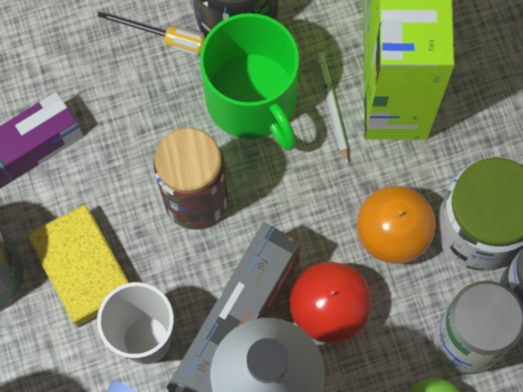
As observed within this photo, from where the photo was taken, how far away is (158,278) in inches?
49.46

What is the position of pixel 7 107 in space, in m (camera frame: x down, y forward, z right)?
(-0.089, 1.305, -0.254)

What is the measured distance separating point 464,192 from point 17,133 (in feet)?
1.40

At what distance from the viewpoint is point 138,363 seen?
1234mm

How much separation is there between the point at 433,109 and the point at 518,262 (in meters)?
0.17

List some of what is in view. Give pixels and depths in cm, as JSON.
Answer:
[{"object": "cup", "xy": [136, 322], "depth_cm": 124.1}, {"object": "jar", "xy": [191, 178], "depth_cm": 113.9}]

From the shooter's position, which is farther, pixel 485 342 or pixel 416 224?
pixel 416 224

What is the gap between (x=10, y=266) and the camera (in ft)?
3.91

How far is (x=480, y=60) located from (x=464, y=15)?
0.05 m

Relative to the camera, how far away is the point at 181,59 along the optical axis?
131.8 cm

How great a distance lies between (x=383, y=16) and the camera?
1.11m

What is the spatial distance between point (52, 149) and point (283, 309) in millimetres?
274

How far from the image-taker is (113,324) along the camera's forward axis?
3.902ft

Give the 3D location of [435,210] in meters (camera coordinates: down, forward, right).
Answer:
(0.014, 1.273, 0.170)

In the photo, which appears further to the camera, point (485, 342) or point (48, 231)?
point (48, 231)

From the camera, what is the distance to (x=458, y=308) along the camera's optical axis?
112.3 centimetres

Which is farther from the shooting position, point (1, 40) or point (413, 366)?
point (1, 40)

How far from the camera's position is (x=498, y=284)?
3.706 ft
